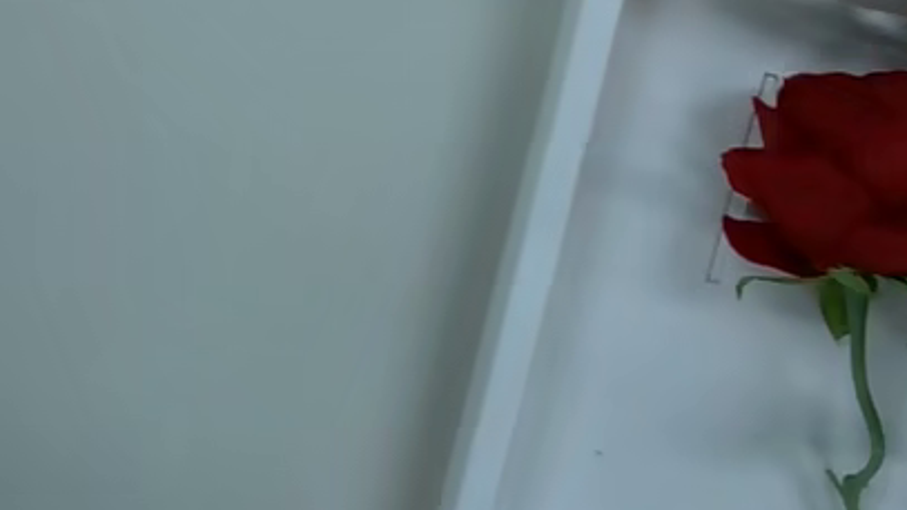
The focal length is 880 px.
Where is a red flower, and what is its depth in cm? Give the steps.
Pixel: (879, 174)
Edges: (872, 74), (872, 272)
Size in pixels = 272 − 74 = 198 px
Actual size ≈ 5.7 cm
Depth = focal length × actual size ÷ size in pixels = 880 × 5.7 ÷ 198 = 25.3 cm
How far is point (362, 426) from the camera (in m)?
0.332
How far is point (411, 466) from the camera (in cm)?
33.5
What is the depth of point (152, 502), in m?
0.338
